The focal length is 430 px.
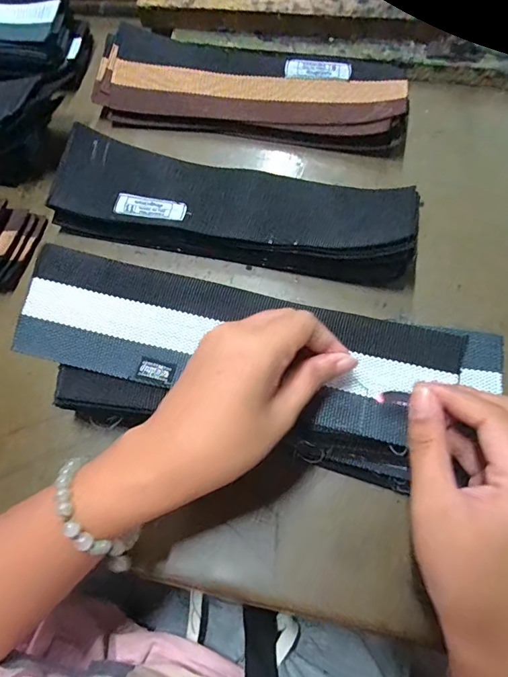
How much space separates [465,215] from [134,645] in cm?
45.3

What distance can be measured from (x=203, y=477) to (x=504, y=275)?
0.977 feet

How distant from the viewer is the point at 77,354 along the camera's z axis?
0.276 meters

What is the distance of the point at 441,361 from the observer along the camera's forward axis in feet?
0.886

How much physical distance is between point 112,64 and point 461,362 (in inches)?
16.43

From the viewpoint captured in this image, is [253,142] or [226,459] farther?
[253,142]

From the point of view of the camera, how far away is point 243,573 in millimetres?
287

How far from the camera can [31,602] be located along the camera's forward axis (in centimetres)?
23.6

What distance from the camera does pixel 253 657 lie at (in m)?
0.337

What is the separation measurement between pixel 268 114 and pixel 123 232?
0.184 metres

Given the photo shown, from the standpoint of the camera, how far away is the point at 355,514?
294 mm

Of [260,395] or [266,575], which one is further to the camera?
[266,575]

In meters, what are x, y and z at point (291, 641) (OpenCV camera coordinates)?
(0.032, 0.253, 0.360)

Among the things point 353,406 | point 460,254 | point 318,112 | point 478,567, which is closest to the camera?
point 478,567

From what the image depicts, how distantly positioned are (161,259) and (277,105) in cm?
18.7

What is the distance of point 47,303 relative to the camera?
0.284m

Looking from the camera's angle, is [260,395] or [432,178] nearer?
[260,395]

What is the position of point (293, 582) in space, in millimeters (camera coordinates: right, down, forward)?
(26, 160, 283)

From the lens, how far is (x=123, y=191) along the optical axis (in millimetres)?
365

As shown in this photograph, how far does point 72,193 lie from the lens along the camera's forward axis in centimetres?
36.2

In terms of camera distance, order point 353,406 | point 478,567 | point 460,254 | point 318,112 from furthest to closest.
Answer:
point 318,112 > point 460,254 > point 353,406 > point 478,567

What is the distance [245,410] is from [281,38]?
41.5 cm

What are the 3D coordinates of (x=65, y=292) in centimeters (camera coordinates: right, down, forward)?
(-12.5, -3.0, 28.5)
